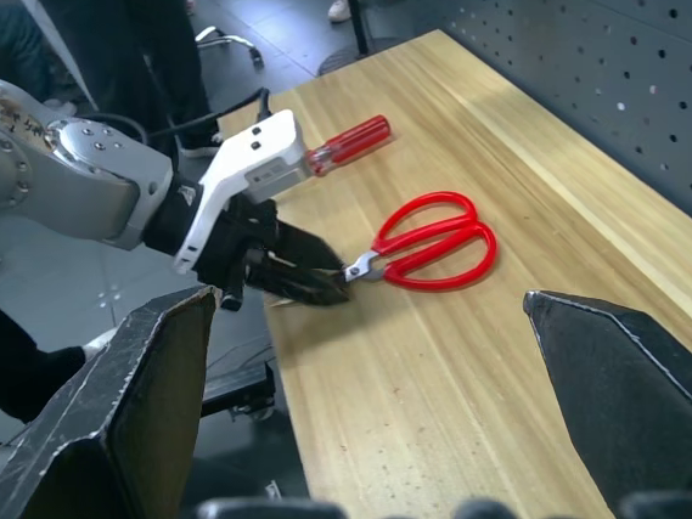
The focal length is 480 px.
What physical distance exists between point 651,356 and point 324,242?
0.272 m

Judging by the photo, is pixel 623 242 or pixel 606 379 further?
pixel 623 242

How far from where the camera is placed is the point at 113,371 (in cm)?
6.6

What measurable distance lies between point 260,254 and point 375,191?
0.126m

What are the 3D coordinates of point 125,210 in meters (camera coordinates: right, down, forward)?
(-0.129, -0.028, 0.276)

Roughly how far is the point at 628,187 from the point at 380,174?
182 millimetres

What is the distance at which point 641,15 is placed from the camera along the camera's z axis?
11.59 inches

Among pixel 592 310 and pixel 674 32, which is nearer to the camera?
pixel 592 310

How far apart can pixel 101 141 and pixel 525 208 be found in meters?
0.278

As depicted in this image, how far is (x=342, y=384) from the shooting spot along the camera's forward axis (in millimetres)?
283

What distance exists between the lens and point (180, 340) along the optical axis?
0.081 metres

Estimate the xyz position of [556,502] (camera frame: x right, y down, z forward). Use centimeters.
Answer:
(9.4, 10.9, 21.7)

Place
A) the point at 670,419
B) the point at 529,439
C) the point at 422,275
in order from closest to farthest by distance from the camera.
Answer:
the point at 670,419
the point at 529,439
the point at 422,275

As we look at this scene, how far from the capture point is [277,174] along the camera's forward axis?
0.892ft

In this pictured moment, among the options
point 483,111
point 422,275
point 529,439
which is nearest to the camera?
point 529,439

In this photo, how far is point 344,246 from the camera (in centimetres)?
35.6

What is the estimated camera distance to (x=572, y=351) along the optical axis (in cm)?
8.7

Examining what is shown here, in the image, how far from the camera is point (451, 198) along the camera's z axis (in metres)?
0.357

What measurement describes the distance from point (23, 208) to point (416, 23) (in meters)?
0.530

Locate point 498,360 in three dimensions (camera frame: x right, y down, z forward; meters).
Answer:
(0.084, 0.056, 0.268)

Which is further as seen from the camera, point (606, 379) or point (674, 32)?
point (674, 32)

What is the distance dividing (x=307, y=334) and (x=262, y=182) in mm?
103

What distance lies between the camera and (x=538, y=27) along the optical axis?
0.395m
